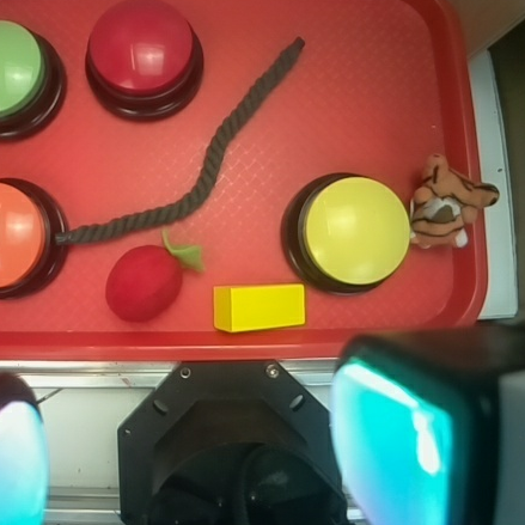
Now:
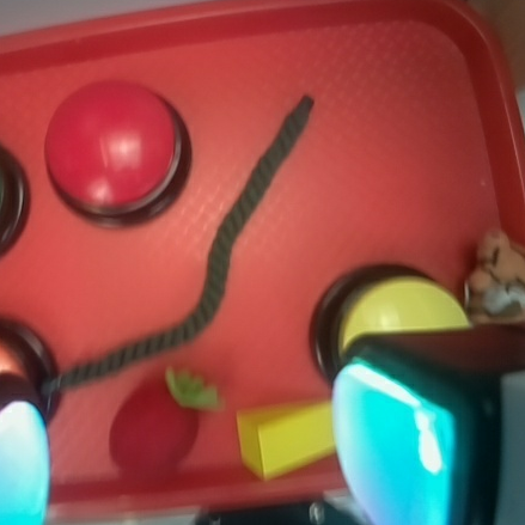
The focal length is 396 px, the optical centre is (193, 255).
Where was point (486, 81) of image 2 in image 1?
[444, 48]
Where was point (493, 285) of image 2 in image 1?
[432, 197]
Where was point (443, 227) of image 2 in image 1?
[398, 156]
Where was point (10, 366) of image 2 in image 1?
[33, 211]
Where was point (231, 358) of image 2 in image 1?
[215, 236]
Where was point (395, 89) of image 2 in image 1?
[370, 45]
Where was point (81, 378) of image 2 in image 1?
[88, 239]
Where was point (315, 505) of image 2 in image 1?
[271, 365]
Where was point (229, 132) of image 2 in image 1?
[234, 58]
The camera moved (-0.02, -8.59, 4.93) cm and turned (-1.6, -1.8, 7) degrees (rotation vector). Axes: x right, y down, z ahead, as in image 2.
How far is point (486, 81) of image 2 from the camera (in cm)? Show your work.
Same point in image 1: (444, 48)
Lens distortion: too large to triangulate
Estimated depth ≈ 23.5 cm
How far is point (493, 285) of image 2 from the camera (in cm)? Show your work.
Same point in image 1: (432, 197)
Lens distortion: too large to triangulate
Estimated depth ≈ 21.1 cm
